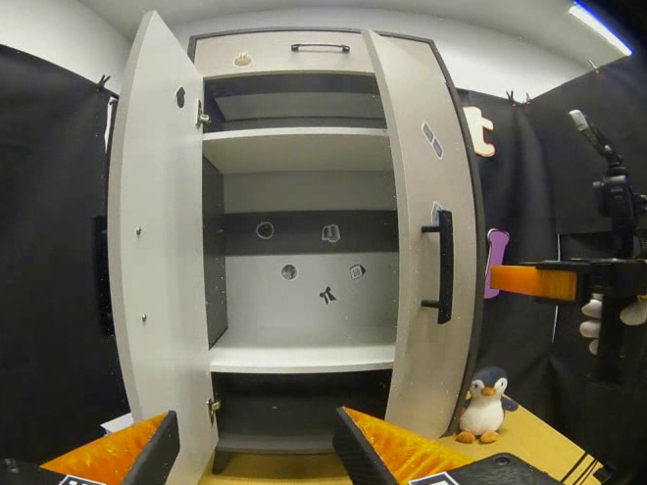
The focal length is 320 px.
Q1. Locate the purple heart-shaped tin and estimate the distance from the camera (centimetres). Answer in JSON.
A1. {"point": null, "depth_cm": null}

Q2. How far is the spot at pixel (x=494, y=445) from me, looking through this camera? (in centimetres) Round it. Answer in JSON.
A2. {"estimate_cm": 55}

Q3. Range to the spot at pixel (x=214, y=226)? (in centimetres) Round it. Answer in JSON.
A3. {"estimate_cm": 61}

